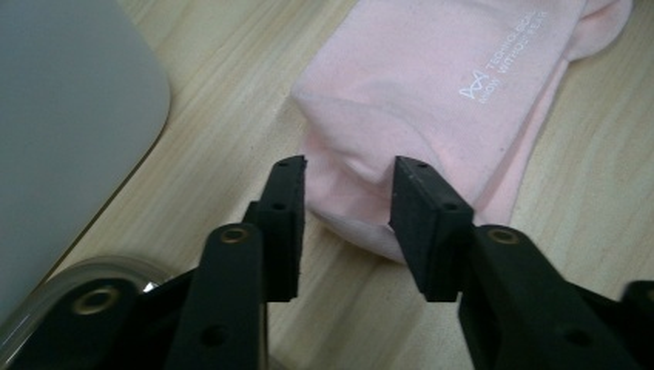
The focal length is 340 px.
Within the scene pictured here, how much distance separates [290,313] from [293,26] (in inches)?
4.67

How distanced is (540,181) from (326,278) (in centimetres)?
8.7

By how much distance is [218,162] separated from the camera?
132mm

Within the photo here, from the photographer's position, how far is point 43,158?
0.303ft

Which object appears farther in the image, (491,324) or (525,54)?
(525,54)

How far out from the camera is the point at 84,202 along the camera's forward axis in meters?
0.116

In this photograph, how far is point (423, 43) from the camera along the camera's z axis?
131 millimetres

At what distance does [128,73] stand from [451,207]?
10.6 cm

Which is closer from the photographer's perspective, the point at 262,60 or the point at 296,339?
the point at 296,339

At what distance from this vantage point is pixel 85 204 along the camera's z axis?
0.118m

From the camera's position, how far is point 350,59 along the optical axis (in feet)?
0.426

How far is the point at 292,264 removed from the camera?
78mm

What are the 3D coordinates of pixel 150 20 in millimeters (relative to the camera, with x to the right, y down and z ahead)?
(-81, -75, 152)

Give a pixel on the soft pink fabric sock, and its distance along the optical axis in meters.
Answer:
(448,100), 0.121 meters

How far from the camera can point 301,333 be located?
11.5cm

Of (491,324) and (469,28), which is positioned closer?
(491,324)

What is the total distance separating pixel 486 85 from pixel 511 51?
1.7 centimetres

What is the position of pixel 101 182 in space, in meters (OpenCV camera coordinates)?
(-0.081, -0.001, 0.119)
